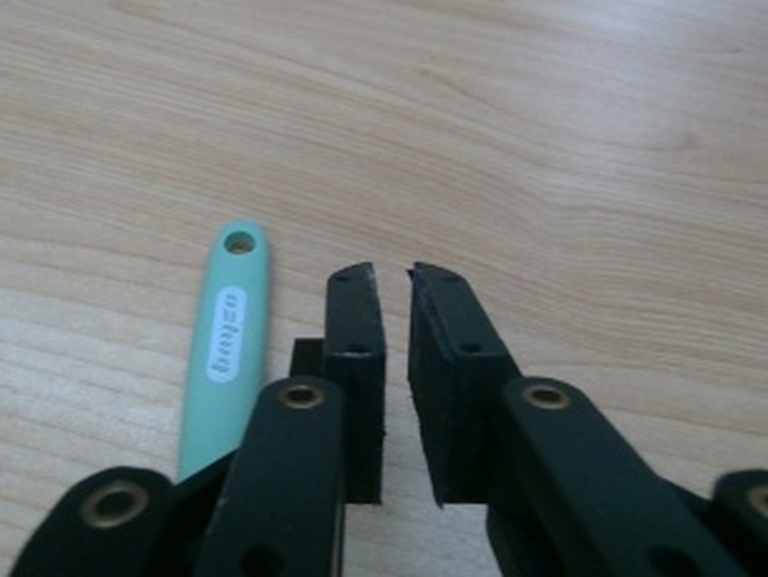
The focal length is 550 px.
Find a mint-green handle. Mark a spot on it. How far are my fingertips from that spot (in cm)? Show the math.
Where the fingertips would meet: pixel (389, 306), depth ≈ 11.2 cm
Mint-green handle: pixel (222, 338), depth ≈ 12.6 cm
Ahead = object depth − fingertip depth = 12.6 − 11.2 = 1.4 cm
Right of the fingertips ≈ -3.7 cm
Down from the fingertips ≈ 0.8 cm
Straight-line distance = √(ahead² + right² + down²) = √(1.4² + (-3.7)² + 0.8²) = 4.0 cm
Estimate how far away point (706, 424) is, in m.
0.135
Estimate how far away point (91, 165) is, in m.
0.160
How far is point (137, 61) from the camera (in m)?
0.185
